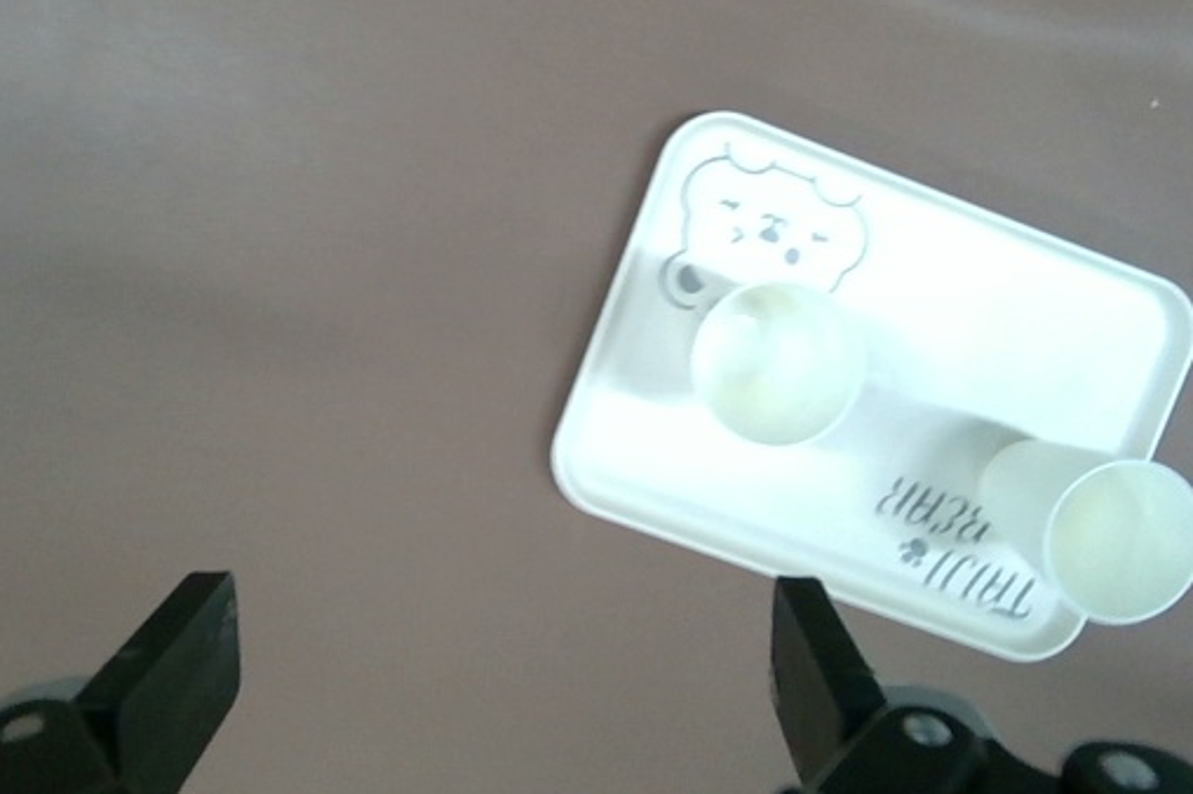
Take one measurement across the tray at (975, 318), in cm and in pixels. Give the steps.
Actual size ≈ 24.3 cm
Edge pixels: (609, 292), (1089, 476)
Apparent size = √((1089 - 609)² + (476 - 292)²) = 514 px
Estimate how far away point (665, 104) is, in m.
0.478
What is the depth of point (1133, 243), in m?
0.492
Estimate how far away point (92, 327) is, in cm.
47.4
